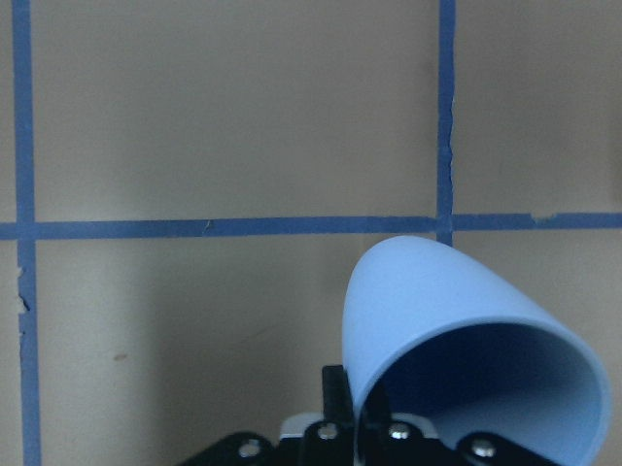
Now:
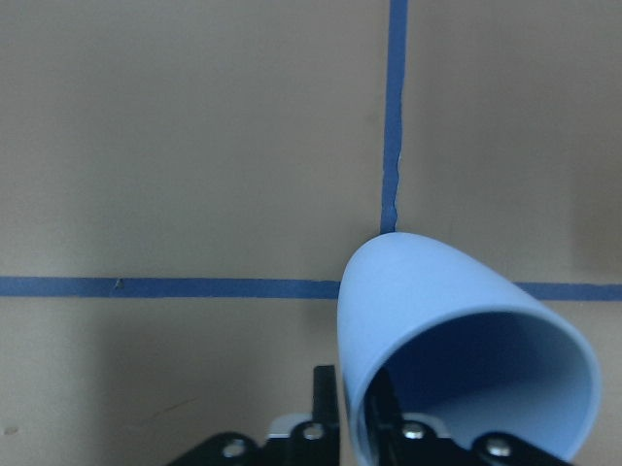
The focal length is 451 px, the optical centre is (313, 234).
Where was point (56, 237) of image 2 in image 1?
[154, 185]
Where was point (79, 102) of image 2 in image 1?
[167, 63]
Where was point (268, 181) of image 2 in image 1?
[336, 128]
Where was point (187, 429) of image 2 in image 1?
[273, 350]
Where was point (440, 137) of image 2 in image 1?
[490, 81]
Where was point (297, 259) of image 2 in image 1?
[364, 198]
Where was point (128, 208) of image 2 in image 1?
[215, 157]
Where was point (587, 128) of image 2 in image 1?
out of view
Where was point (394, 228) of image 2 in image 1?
[449, 166]
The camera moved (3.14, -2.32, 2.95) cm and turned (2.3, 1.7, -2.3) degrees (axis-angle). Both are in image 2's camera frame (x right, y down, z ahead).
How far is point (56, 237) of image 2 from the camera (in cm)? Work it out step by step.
Match in image 1: (154, 185)
Lens distortion: small
Corrected for the turn = (154, 185) rotated by (-2.3, -1.7, 2.3) degrees = (141, 196)
Parallax in x = 141 − 56 = 85 px
Pixels from centre = 141 − 313 = -172 px
Depth = (focal length × move right − pixels from centre × move ahead) / parallax = (451 × 3.14 − (-172) × 2.95) / 85 = (1416.14 − (-507.4)) / 85 = 1923.54 / 85 = 22.6 cm
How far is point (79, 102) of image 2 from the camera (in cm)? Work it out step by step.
Match in image 1: (167, 63)
Lens distortion: small
Corrected for the turn = (167, 63) rotated by (-2.3, -1.7, 2.3) degrees = (161, 76)
Parallax in x = 161 − 79 = 82 px
Pixels from centre = 161 − 313 = -152 px
Depth = (focal length × move right − pixels from centre × move ahead) / parallax = (451 × 3.14 − (-152) × 2.95) / 82 = (1416.14 − (-448.4)) / 82 = 1864.54 / 82 = 22.7 cm
